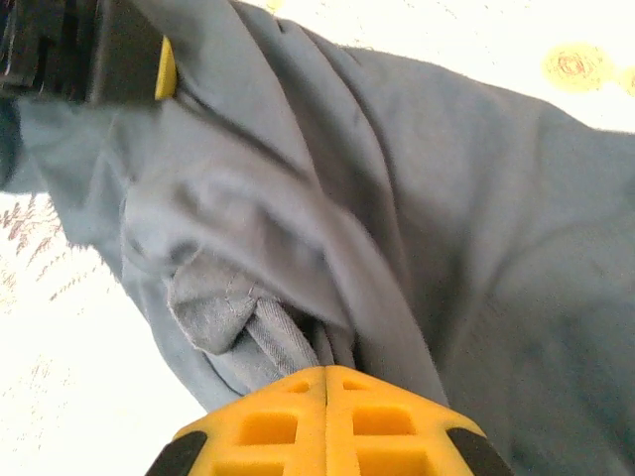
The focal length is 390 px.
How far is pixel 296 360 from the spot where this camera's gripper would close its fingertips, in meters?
0.036

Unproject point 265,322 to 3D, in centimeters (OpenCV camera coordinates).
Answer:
(-1.9, 3.0, 13.6)

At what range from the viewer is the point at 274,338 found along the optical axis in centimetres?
13.3

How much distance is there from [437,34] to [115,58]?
20.4 cm

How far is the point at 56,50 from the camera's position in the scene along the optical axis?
0.173 meters

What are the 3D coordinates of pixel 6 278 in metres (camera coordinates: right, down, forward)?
(-0.201, 0.026, 0.245)

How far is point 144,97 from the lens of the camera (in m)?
0.217

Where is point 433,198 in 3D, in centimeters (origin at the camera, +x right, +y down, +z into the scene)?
(6.3, -2.2, 21.6)

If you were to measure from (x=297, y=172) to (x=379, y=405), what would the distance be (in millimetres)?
130

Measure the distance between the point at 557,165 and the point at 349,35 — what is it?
164 millimetres

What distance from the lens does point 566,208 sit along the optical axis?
0.693 feet

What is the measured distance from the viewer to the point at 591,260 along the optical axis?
7.83 inches

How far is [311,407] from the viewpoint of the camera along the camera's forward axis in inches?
2.80

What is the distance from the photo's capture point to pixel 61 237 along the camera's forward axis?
0.819ft

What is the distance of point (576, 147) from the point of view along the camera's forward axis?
22.1 cm

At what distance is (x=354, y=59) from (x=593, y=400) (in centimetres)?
22.6

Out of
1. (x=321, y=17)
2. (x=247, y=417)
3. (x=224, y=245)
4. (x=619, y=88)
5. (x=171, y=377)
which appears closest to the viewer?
(x=247, y=417)

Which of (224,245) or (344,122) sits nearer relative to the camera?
(224,245)

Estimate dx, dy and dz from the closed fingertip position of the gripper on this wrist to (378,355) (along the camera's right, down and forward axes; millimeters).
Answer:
(20, 7, 45)

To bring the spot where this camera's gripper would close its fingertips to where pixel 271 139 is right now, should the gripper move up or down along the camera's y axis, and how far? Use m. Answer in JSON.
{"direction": "up", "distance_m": 0.085}

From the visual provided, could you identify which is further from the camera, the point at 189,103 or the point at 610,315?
the point at 189,103

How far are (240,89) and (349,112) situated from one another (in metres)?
0.061

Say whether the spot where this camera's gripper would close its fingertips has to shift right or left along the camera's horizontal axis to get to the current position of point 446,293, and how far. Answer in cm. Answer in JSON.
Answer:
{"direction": "right", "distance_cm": 6.6}

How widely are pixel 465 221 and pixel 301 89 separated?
0.398 ft

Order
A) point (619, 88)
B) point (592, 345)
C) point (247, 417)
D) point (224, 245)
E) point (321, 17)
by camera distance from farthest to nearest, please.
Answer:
point (321, 17)
point (619, 88)
point (592, 345)
point (224, 245)
point (247, 417)

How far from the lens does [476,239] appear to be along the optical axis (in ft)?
0.684

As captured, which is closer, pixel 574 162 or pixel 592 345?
pixel 592 345
